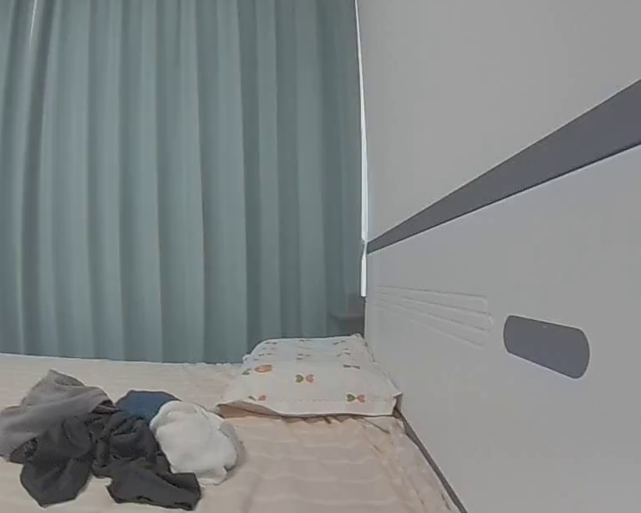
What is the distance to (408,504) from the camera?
572 mm

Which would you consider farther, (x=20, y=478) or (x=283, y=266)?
(x=283, y=266)

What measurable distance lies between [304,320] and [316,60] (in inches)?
47.39

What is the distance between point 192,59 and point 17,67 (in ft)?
3.326

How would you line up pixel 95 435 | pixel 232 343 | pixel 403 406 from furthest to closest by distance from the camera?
pixel 232 343 → pixel 403 406 → pixel 95 435

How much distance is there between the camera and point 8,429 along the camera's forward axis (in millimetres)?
590

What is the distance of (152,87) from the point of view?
1.939 meters

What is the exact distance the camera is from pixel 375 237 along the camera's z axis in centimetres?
141.5

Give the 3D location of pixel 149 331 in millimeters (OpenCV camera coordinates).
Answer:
(-791, 338, 1881)

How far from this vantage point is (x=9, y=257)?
1.873m

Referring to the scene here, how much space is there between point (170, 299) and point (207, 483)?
55.18 inches

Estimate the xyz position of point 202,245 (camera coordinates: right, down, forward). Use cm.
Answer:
(-52.9, -5.8, 191.0)

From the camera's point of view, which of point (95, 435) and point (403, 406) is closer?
point (95, 435)

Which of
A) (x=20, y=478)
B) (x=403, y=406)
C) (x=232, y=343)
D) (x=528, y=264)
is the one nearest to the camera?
(x=528, y=264)

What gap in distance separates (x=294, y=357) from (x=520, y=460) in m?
0.873

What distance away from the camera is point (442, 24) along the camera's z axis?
71.1 cm

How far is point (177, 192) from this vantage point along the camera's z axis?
6.301 ft

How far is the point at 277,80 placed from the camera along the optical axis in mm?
1974

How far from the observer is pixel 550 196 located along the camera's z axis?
0.390m

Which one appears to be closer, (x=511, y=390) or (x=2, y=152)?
(x=511, y=390)

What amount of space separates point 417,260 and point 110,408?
671 mm

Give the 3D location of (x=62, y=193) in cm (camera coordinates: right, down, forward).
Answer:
(-125.8, -35.1, 190.2)

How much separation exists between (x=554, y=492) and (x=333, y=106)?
187.9 cm
